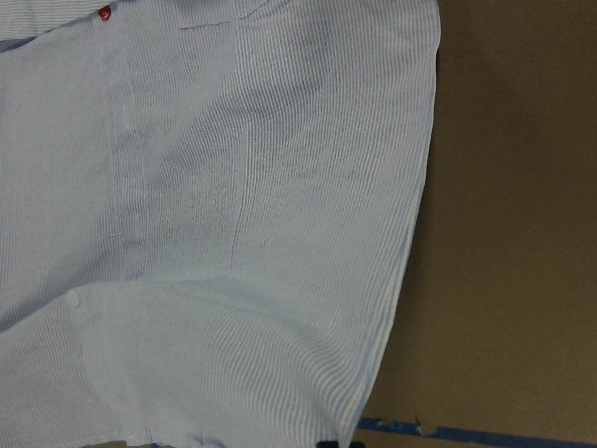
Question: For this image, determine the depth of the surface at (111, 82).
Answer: About 38.5 cm.

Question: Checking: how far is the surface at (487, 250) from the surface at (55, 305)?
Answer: About 33.9 cm.

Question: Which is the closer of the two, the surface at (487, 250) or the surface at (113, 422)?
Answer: The surface at (487, 250).

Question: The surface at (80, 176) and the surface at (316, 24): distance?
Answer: About 24.5 cm.

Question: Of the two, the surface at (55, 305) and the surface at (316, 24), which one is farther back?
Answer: The surface at (55, 305).

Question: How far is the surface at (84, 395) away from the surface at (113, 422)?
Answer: About 3.5 cm.

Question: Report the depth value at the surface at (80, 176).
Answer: About 40.6 cm.

